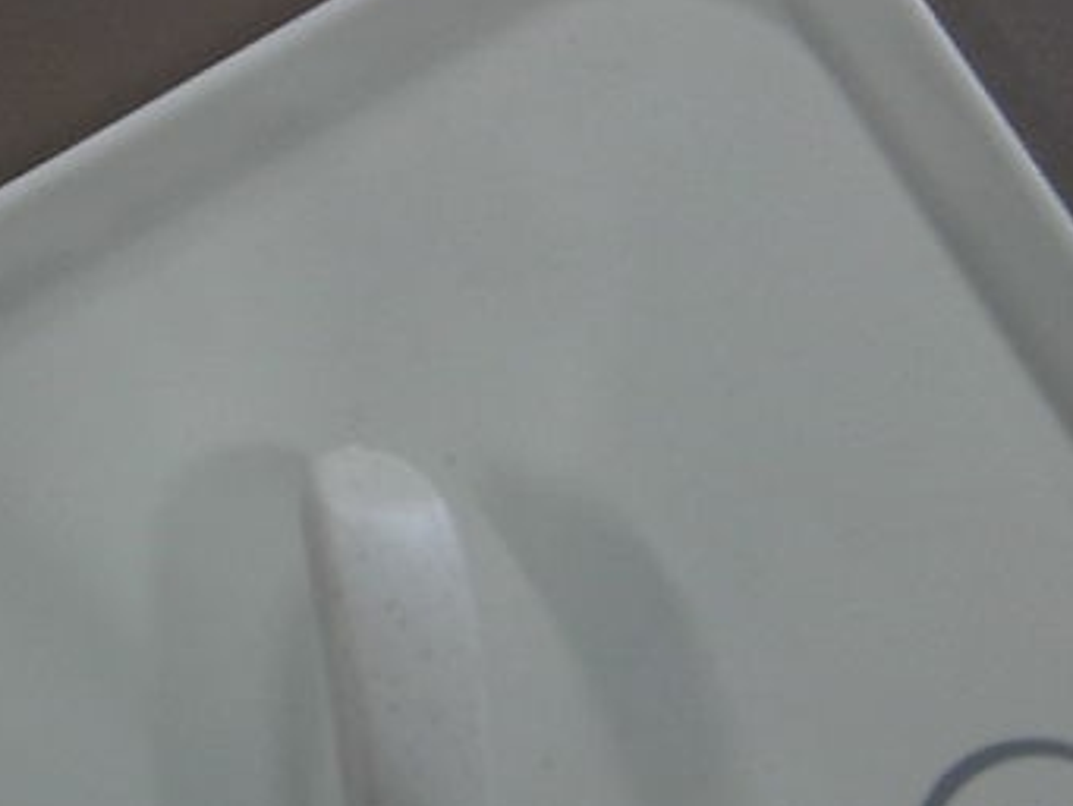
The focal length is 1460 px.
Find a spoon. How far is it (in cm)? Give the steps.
Position in the image: (398, 709)
Opposite edges: (336, 725), (486, 705)
Span in the image = sqrt((486 - 336)^2 + (725 - 705)^2) = 151 px
Actual span ≈ 1.6 cm
Depth = focal length * actual span / span in the image = 1460 * 1.6 / 151 = 15.5 cm
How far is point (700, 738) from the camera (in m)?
0.180
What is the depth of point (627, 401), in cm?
18.7
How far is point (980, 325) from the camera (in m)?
0.189
